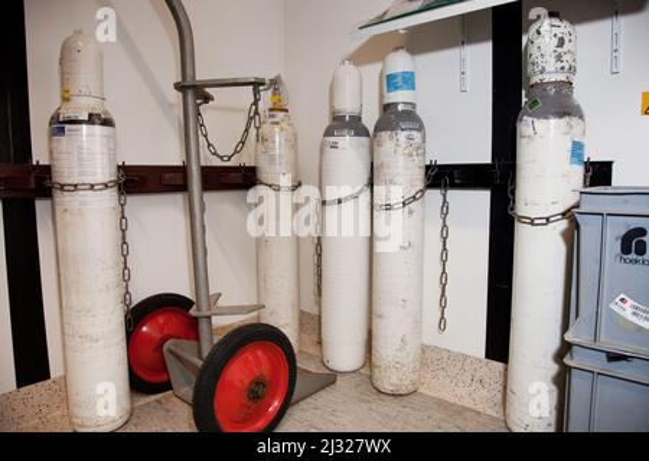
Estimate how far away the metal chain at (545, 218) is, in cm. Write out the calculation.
Endpoints: (507, 189), (572, 216)
Physical span ≈ 23.2 cm
Span in pixels = √((572 − 507)² + (216 − 189)²) = 70 px
Focal length ≈ 440 px
Distance from the camera = focal length × physical span ÷ span in pixels = 440 × 23.2 ÷ 70 = 145.8 cm
